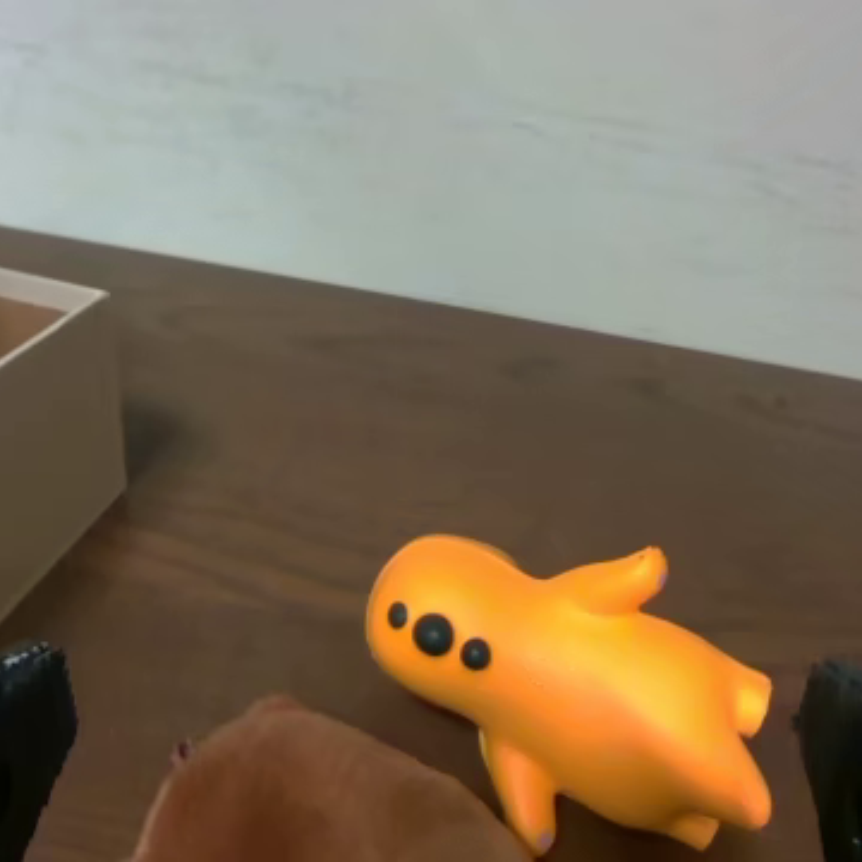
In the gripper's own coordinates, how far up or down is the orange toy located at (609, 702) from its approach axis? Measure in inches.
4.0 inches down
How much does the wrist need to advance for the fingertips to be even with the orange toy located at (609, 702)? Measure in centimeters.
Around 10.8 centimeters
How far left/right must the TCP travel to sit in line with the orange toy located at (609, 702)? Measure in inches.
2.1 inches to the right
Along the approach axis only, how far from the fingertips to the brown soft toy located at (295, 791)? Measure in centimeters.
Around 6.6 centimeters
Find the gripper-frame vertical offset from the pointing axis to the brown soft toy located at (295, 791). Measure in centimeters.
9.1 centimeters down
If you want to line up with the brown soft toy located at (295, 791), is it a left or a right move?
Left
